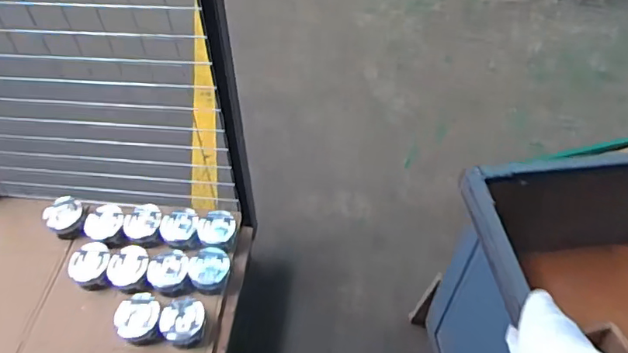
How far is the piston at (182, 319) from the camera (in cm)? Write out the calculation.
Opposite edges: (182, 297), (182, 347)
Actual size: about 10.1 cm
Size in pixels = 347 - 297 = 50 px
Focal length: about 500 px
Depth = focal length * actual size / size in pixels = 500 * 10.1 / 50 = 101.0 cm
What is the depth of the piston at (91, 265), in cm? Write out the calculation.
Opposite edges: (89, 242), (89, 289)
Actual size: about 10.2 cm
Size in pixels = 289 - 242 = 47 px
Depth = focal length * actual size / size in pixels = 500 * 10.2 / 47 = 108.5 cm
